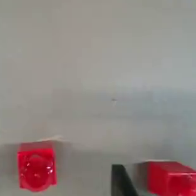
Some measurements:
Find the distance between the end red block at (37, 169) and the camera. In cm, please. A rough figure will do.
I'd say 19cm.
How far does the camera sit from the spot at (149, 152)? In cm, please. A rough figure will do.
Approximately 26cm.
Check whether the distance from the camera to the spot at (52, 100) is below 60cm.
yes
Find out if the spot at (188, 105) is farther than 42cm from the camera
no
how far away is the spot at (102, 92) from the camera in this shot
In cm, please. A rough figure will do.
Around 25cm.
